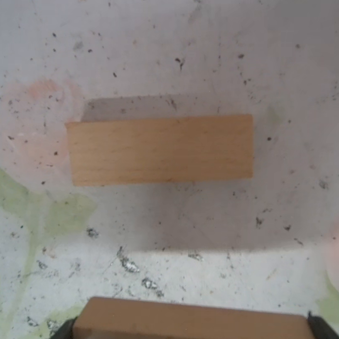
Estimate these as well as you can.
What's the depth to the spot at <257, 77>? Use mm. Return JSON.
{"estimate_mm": 121}
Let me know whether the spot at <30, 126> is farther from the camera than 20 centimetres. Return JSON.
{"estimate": false}
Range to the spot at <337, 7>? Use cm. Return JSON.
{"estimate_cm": 11.4}
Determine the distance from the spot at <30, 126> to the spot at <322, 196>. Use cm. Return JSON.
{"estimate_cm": 13.8}
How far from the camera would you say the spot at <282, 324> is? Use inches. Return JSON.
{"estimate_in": 3.4}
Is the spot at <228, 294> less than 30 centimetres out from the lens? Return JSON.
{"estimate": true}
